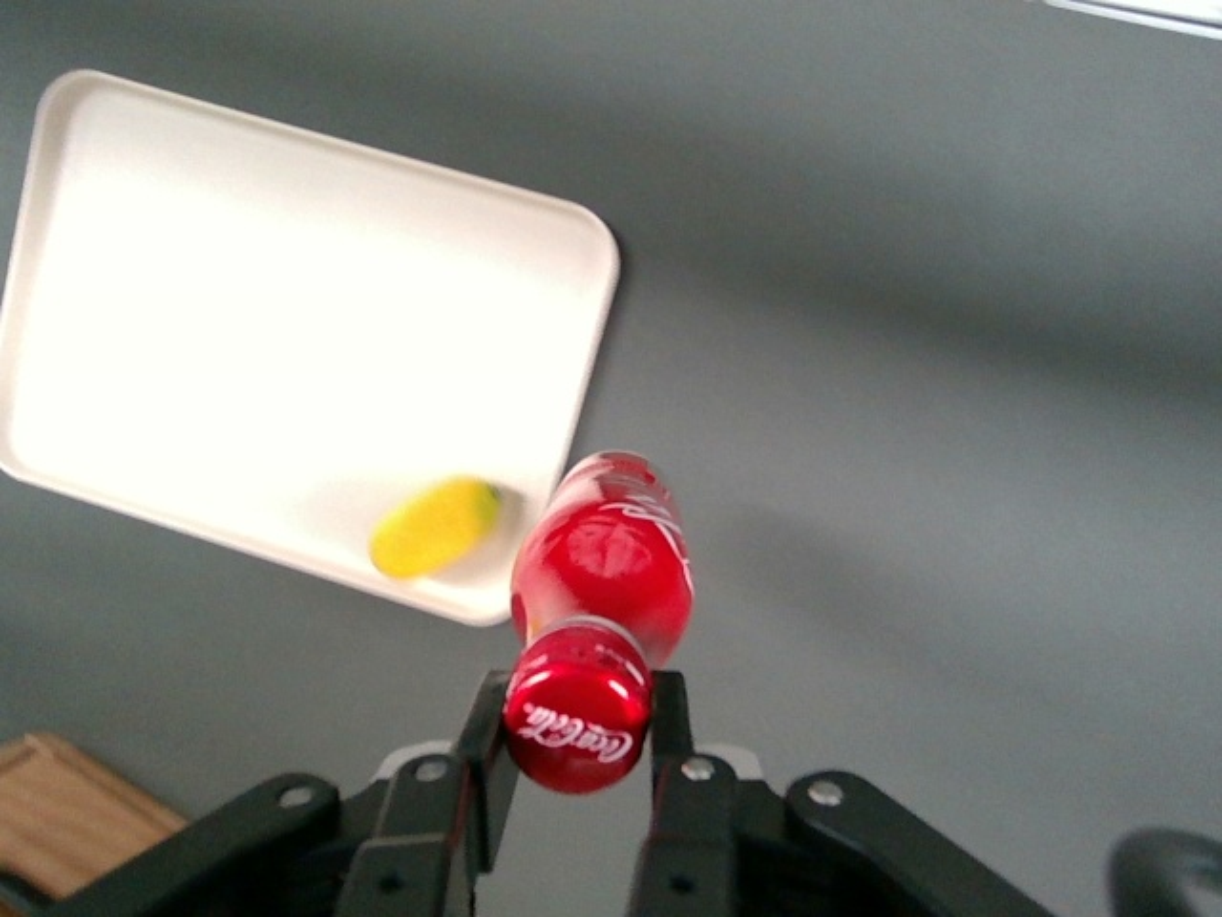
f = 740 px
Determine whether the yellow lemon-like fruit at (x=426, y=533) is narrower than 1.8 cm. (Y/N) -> N.
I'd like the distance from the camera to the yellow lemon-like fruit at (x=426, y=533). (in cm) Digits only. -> 43
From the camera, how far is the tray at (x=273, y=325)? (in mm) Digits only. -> 471
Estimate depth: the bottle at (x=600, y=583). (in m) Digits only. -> 0.18
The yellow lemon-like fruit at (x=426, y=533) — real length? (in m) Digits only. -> 0.08
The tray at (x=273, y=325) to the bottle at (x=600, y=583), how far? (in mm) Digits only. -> 379
